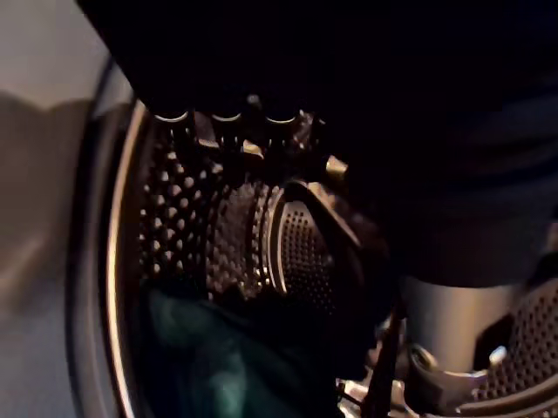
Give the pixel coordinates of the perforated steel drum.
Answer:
(183,209)

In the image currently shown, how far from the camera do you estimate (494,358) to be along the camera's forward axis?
2.96 inches

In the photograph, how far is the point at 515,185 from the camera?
0.164 feet

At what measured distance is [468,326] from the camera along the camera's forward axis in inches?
2.79

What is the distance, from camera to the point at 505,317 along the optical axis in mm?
69

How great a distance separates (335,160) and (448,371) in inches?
3.32

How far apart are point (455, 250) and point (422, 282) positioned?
0.01 m

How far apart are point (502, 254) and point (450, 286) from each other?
1.5cm

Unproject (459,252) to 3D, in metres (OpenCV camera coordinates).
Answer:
(0.042, 0.008, 0.063)

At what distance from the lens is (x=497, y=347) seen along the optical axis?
0.07m

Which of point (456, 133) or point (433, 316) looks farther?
point (433, 316)

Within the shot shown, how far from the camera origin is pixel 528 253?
0.199ft

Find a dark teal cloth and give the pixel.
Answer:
(200, 366)

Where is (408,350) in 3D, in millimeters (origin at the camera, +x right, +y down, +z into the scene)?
(43, 47, 92)

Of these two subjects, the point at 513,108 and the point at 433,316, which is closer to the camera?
the point at 513,108

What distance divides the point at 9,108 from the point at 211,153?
0.06 metres

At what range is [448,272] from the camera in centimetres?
6.7

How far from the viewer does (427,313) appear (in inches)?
3.02

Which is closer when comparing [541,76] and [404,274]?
[541,76]
